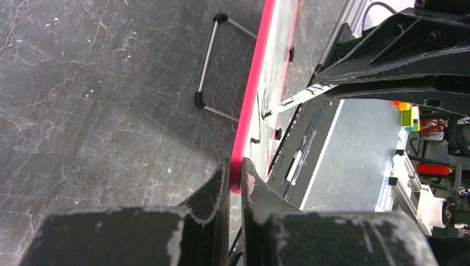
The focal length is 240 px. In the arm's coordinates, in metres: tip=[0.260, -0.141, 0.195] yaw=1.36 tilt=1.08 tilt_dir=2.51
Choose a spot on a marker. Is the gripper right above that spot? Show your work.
Marker: pixel (318, 88)
Spot straight below the gripper: (145, 156)
Gap right in the picture ≈ 0.088 m
Gap up in the picture ≈ 0.060 m
Picture right, in the arm's axes = (cos(yaw), sin(yaw)) = (cos(1.36), sin(1.36)) = (0.209, 0.978)
Picture up, in the arm's axes = (-sin(yaw), cos(yaw)) = (-0.978, 0.209)
Move = gap right × picture right + gap up × picture up = 0.088 × (0.209, 0.978) + 0.060 × (-0.978, 0.209) = (-0.040, 0.099) m
New position = tip + move = (0.260, -0.141) + (-0.040, 0.099) = (0.220, -0.042) m
Distance to move = √((-0.040)² + 0.099²) = 0.107 m
Lined up (within 0.02 m)? 0.107 ≥ 0.02, so no
